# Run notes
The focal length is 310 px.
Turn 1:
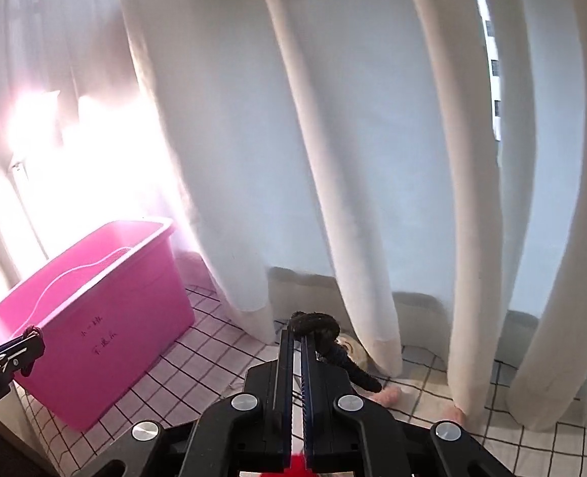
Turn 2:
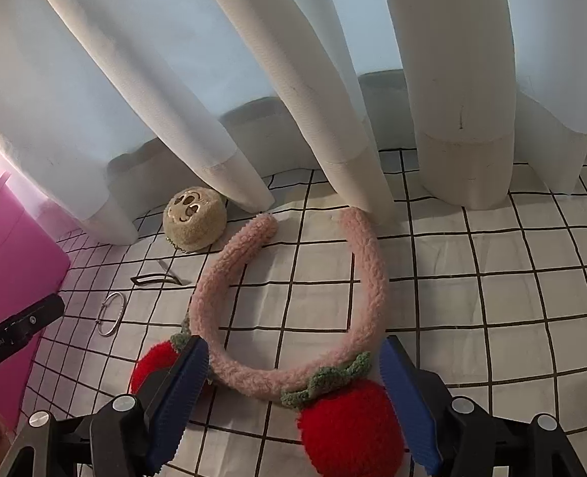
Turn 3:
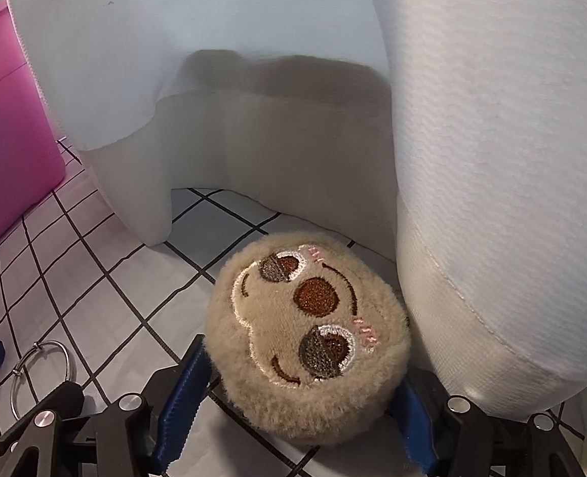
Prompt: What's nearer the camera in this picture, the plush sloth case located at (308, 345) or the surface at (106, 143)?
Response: The plush sloth case located at (308, 345)

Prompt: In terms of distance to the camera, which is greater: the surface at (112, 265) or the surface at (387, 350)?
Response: The surface at (112, 265)

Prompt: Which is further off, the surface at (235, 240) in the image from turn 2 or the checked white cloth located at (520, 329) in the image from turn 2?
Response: The surface at (235, 240) in the image from turn 2

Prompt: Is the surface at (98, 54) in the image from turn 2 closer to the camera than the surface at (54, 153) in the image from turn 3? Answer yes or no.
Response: Yes

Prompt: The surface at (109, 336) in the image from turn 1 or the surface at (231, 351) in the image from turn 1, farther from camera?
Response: The surface at (231, 351) in the image from turn 1

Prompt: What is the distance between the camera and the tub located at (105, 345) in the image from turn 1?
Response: 35.8 centimeters

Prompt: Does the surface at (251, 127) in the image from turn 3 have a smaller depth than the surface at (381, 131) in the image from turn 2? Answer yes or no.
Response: Yes

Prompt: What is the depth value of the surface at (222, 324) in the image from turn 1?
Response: 49.7 centimeters

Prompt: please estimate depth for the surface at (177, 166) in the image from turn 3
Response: 19.0 centimeters

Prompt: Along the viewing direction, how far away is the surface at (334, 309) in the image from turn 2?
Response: 21.6 centimeters

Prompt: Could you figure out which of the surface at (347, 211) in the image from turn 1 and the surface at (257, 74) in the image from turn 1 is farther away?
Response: The surface at (257, 74) in the image from turn 1

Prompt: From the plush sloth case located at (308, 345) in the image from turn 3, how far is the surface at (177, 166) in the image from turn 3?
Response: 15.3 centimeters

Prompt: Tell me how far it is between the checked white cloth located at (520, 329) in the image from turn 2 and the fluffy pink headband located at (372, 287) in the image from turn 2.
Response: 10.7 centimeters

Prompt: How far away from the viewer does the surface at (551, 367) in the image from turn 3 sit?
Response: 4.3 centimeters

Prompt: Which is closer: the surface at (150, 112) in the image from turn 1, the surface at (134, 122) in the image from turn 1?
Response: The surface at (150, 112) in the image from turn 1

